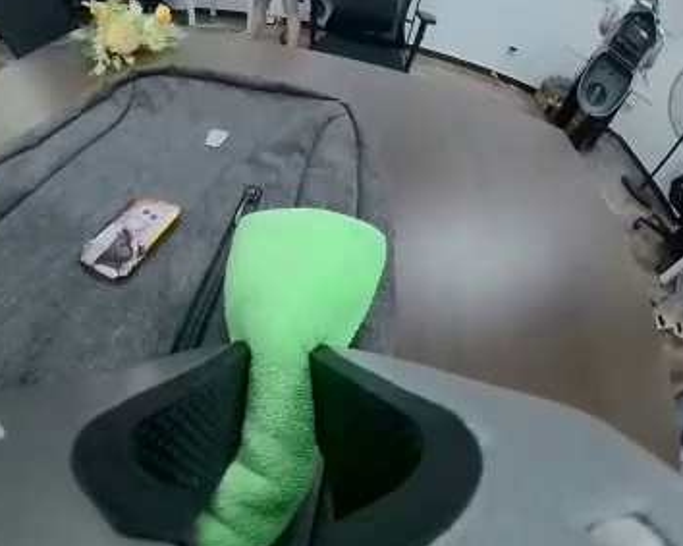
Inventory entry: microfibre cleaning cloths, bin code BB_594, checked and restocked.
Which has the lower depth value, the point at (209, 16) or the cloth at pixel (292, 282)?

The cloth at pixel (292, 282)

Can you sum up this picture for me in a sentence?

A dark gripper holds a green cloth over a brown table, where a dark grey fabric item lies with a few small things on it and flowers stand at the far side.

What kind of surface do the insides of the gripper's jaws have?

They have a raised, bumpy texture.

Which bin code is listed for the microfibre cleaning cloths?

BB_594

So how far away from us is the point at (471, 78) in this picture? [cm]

251.0 cm

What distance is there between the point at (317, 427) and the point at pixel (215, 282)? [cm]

9.1 cm

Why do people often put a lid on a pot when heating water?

The lid keeps heat in, so the water boils sooner.

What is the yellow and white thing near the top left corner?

A bunch of flowers

